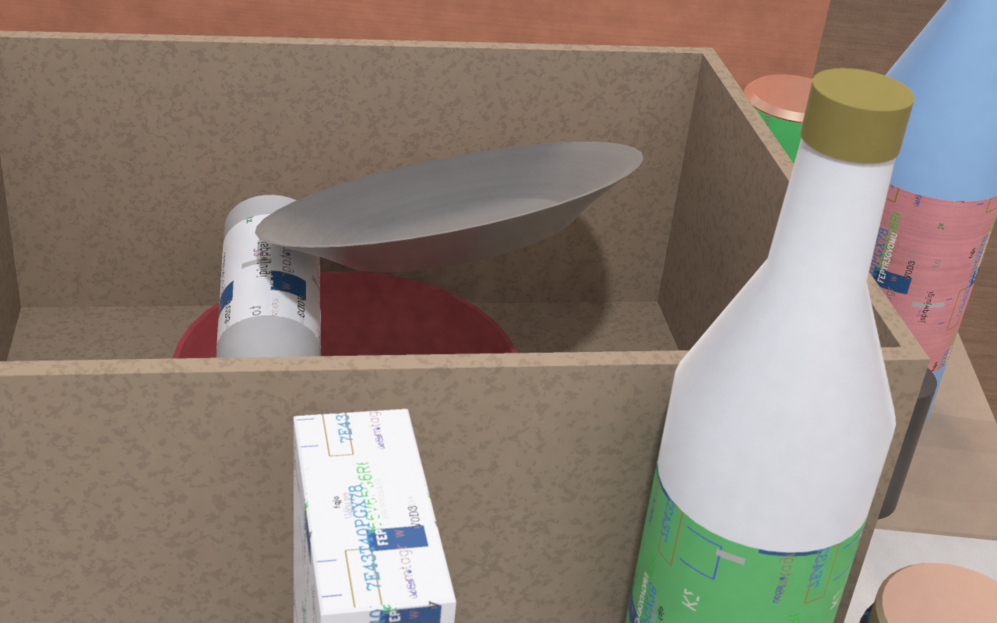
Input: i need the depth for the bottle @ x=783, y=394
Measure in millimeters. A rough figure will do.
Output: 420 millimetres
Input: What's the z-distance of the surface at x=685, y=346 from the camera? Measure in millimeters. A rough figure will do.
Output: 779 millimetres
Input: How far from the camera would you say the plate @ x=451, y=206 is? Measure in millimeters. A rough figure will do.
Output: 700 millimetres
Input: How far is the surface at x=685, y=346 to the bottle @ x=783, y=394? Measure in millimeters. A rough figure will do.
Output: 359 millimetres
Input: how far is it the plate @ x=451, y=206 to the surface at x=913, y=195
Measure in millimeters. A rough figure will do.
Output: 236 millimetres
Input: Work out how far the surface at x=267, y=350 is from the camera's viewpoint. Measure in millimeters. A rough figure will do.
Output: 617 millimetres
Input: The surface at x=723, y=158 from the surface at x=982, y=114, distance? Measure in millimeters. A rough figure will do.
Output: 133 millimetres
